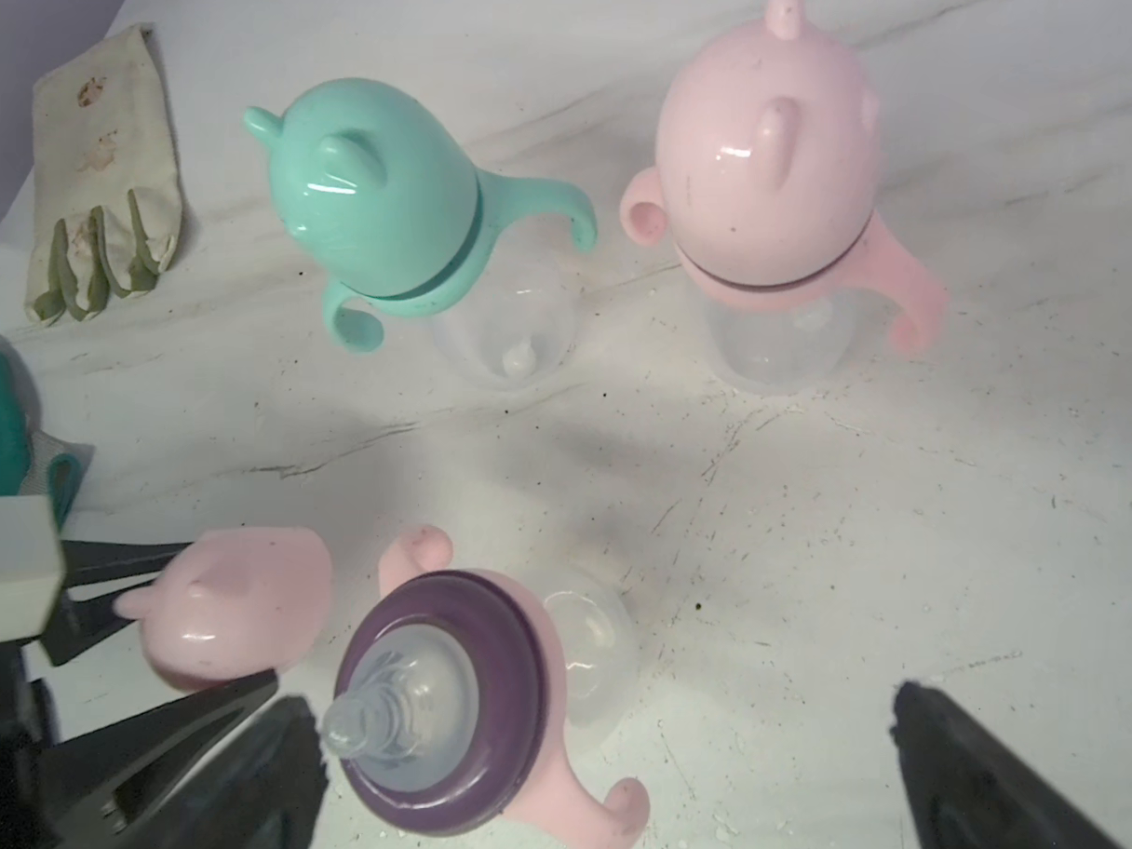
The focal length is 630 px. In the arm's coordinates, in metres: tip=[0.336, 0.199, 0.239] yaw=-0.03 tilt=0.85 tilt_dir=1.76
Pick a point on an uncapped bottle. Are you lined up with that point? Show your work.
Uncapped bottle: at (455, 697)
Going straight down, the gripper lands at: (718, 656)
Gap right in the image ≈ -0.061 m
Gap up in the image ≈ -0.005 m
Image right, in the arm's axes = (cos(yaw), sin(yaw)) = (cos(-0.03), sin(-0.03)) = (1.000, -0.030)
Image up, in the arm's axes = (-sin(yaw), cos(yaw)) = (0.030, 1.000)
Move = gap right × image right + gap up × image up = -0.061 × (1.000, -0.030) + (-0.005) × (0.030, 1.000) = (-0.061, -0.003) m
Goal = tip + move = (0.336, 0.199) + (-0.061, -0.003) = (0.275, 0.196) m
Length of the move = √((-0.061)² + (-0.003)²) = 0.061 m
Lined up (within 0.02 m)? 0.061 ≥ 0.02, so no
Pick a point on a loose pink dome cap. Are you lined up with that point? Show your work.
Loose pink dome cap: at (241, 599)
Going straight down, the gripper lands at: (718, 656)
Gap right in the image ≈ -0.182 m
Gap up in the image ≈ 0.021 m
Image right, in the arm's axes = (cos(yaw), sin(yaw)) = (cos(-0.03), sin(-0.03)) = (1.000, -0.030)
Image up, in the arm's axes = (-sin(yaw), cos(yaw)) = (0.030, 1.000)
Move = gap right × image right + gap up × image up = -0.182 × (1.000, -0.030) + 0.021 × (0.030, 1.000) = (-0.181, 0.026) m
Goal = tip + move = (0.336, 0.199) + (-0.181, 0.026) = (0.155, 0.225) m
Length of the move = √((-0.181)² + 0.026²) = 0.183 m
Lined up (within 0.02 m)? 0.183 ≥ 0.02, so no
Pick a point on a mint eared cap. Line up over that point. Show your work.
Mint eared cap: at (376, 199)
Going straight down, the gripper lands at: (718, 656)
Gap right in the image ≈ -0.089 m
Gap up in the image ≈ 0.134 m
Image right, in the arm's axes = (cos(yaw), sin(yaw)) = (cos(-0.03), sin(-0.03)) = (1.000, -0.030)
Image up, in the arm's axes = (-sin(yaw), cos(yaw)) = (0.030, 1.000)
Move = gap right × image right + gap up × image up = -0.089 × (1.000, -0.030) + 0.134 × (0.030, 1.000) = (-0.085, 0.137) m
Goal = tip + move = (0.336, 0.199) + (-0.085, 0.137) = (0.251, 0.336) m
Length of the move = √((-0.085)² + 0.137²) = 0.161 m
Lined up before moving (within 0.02 m)? 0.161 ≥ 0.02, so no
